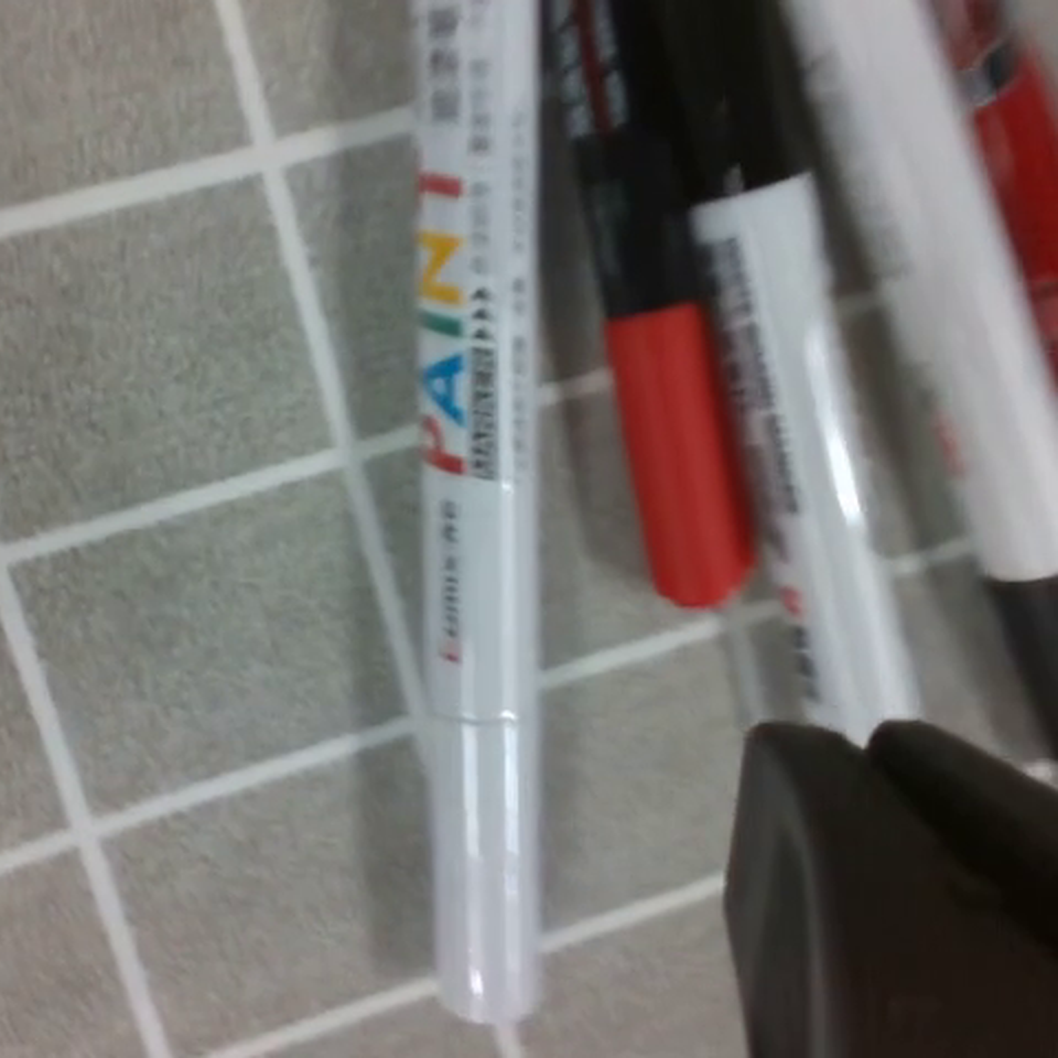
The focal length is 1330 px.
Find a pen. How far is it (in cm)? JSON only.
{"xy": [624, 120], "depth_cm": 16.6}
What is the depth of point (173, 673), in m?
0.176
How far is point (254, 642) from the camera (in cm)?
17.8
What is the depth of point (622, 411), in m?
0.176
